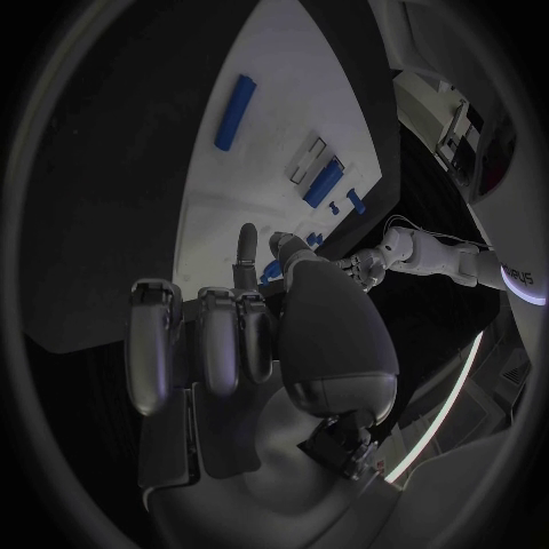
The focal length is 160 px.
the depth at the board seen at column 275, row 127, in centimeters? 12.5 cm or so.
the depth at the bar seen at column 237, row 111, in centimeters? 8.7 cm or so.
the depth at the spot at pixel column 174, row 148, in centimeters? 9.7 cm or so.
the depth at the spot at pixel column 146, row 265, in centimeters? 17.4 cm or so.
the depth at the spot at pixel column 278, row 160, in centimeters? 15.9 cm or so.
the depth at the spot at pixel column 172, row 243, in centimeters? 17.2 cm or so.
